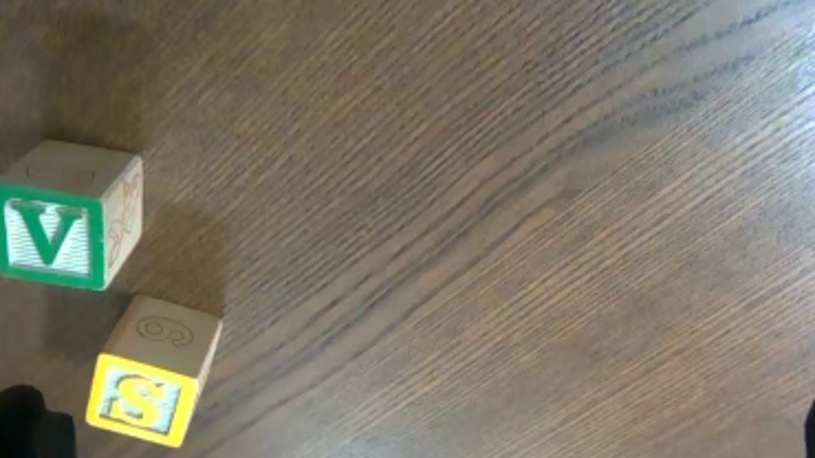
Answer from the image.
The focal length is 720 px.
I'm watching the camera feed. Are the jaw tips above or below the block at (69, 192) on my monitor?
below
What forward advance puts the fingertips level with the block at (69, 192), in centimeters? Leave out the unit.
9.7
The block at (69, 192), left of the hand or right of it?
left
